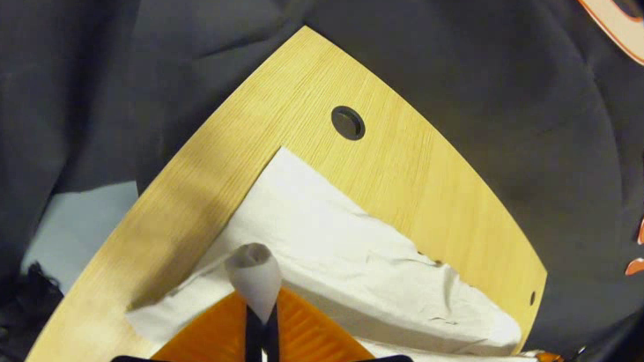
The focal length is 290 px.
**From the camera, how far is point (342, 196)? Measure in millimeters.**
343 millimeters

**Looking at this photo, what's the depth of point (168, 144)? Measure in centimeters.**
47.9 centimeters

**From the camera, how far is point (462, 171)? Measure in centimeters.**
53.1 centimeters

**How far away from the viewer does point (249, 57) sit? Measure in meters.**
0.387 meters

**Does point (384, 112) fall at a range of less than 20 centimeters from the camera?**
no

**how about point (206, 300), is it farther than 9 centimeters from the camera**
yes

